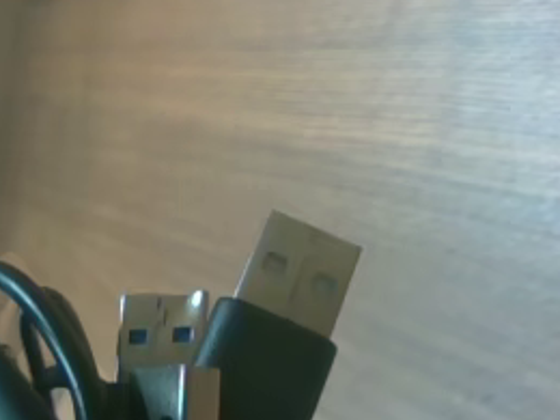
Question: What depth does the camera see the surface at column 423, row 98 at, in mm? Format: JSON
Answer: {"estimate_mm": 306}

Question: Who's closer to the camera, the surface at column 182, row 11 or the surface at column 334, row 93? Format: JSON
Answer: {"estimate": "surface at column 334, row 93"}

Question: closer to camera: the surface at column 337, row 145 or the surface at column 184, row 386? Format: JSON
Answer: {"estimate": "surface at column 184, row 386"}

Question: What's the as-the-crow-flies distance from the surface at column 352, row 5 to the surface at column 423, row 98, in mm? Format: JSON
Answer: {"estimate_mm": 72}

